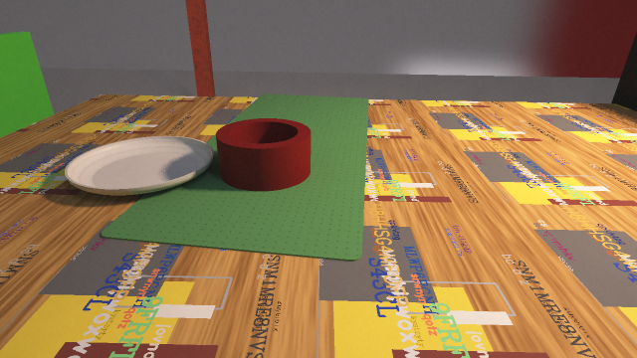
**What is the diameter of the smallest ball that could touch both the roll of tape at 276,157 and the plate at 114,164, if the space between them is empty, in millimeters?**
7

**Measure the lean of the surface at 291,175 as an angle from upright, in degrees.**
0

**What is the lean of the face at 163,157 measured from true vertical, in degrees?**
89

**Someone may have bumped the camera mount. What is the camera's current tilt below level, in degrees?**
26

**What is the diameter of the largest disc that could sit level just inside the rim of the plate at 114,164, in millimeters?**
148

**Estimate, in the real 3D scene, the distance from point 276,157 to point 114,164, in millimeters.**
208

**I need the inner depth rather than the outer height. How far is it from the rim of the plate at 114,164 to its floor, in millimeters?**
15

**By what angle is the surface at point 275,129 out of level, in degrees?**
90

